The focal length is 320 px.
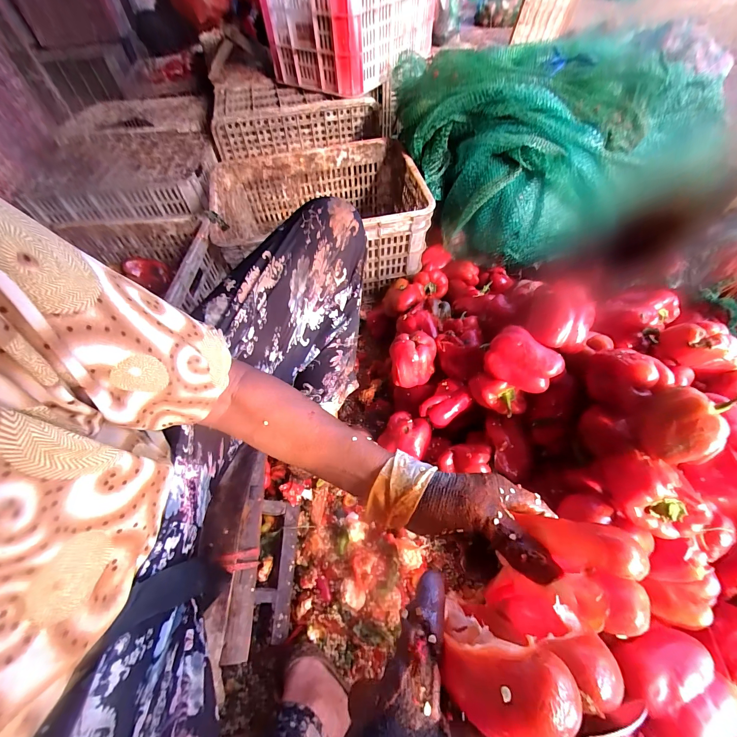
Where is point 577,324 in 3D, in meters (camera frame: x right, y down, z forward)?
(0.307, -0.065, 0.474)

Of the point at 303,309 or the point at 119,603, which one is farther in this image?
the point at 303,309

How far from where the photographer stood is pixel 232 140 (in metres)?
0.968

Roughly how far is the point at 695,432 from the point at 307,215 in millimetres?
530

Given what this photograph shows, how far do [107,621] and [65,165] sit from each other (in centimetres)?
129.4

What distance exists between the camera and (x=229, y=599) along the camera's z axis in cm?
37.8

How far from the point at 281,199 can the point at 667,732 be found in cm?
126.1

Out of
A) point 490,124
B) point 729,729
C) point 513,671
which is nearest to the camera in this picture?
point 513,671

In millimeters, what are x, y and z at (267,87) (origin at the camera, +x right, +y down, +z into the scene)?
(-325, -907, 1043)

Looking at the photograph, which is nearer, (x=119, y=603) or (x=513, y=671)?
(x=513, y=671)

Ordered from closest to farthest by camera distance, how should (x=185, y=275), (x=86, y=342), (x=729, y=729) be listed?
(x=86, y=342) → (x=729, y=729) → (x=185, y=275)

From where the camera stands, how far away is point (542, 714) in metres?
0.138

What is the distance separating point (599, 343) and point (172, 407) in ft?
1.949

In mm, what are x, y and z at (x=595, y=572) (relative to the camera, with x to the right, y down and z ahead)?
(135, 122, 192)

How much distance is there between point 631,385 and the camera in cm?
43.8

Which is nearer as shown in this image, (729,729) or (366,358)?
(729,729)

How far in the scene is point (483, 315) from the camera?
708 millimetres

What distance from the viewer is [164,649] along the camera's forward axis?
0.866 ft

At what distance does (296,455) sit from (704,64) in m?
1.815

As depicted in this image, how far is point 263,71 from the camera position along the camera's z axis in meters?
1.099

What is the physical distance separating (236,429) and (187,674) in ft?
0.708

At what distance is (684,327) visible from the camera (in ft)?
1.596

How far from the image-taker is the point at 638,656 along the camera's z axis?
35.3cm
